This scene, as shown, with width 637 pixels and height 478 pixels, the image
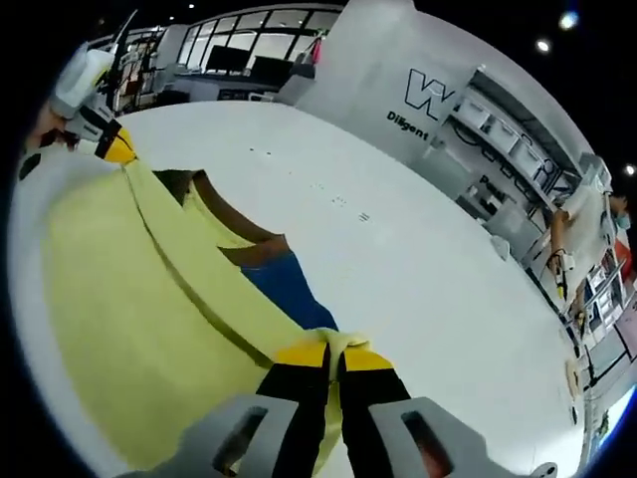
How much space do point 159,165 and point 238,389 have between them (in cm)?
29.0

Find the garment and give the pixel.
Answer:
(120, 290)

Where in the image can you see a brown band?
(260, 249)

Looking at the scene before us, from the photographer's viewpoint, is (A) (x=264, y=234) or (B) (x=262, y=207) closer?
(A) (x=264, y=234)

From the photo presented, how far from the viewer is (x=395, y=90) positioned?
181.0 centimetres

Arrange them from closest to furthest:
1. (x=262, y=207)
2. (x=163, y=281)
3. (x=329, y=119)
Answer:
(x=163, y=281)
(x=262, y=207)
(x=329, y=119)

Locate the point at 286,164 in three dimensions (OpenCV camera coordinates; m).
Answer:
(-0.074, -0.141, 0.326)

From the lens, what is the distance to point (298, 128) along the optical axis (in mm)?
534

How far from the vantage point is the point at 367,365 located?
0.273ft

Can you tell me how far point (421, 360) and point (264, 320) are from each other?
14.5 centimetres

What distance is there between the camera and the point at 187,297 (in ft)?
0.399

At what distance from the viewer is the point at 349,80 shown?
1871 mm

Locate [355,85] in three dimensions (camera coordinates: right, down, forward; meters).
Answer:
(0.297, -1.922, 1.900)

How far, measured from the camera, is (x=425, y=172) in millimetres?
1518

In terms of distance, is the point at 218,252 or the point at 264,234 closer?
the point at 218,252

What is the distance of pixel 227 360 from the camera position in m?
0.104

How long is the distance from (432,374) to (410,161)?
2.473 meters

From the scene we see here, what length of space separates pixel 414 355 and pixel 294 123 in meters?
0.667

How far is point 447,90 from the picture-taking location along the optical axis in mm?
1562
